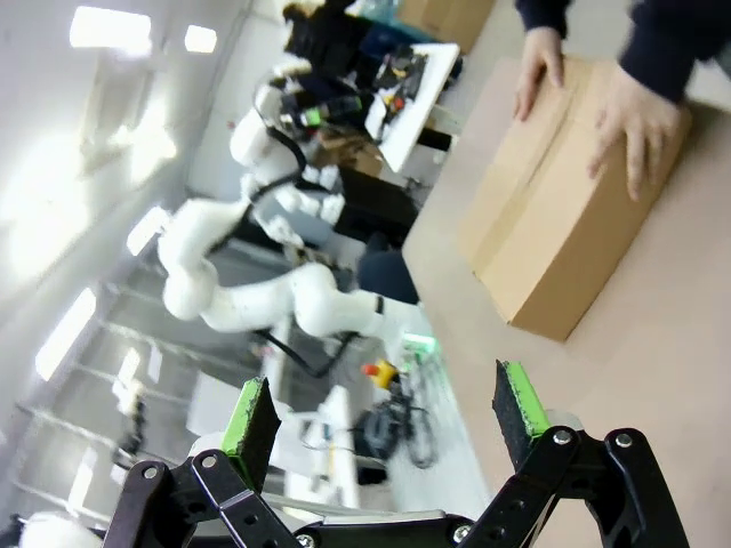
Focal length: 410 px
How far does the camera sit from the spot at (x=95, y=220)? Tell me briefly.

Close to 311.5 cm.

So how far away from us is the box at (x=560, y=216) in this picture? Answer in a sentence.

That's 44.7 cm.

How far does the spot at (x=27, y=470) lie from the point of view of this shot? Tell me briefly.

About 224.1 cm.

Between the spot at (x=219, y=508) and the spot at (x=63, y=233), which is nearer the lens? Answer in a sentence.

The closer one is the spot at (x=219, y=508).

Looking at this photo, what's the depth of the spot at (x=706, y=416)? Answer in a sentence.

The spot at (x=706, y=416) sits about 28.8 cm away.

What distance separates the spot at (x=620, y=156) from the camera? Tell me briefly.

Looks like 38.8 cm.

